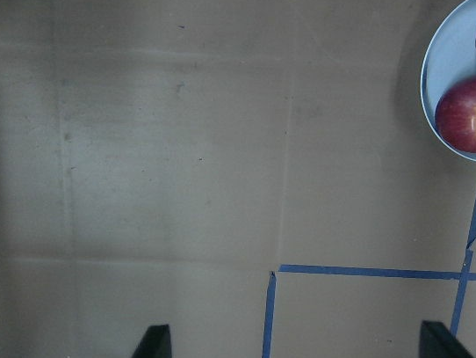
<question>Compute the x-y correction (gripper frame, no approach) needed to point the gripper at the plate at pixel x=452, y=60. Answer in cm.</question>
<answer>Right: 18.7cm, up: 16.3cm.</answer>
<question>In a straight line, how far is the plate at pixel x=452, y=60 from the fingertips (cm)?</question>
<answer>38.2cm.</answer>
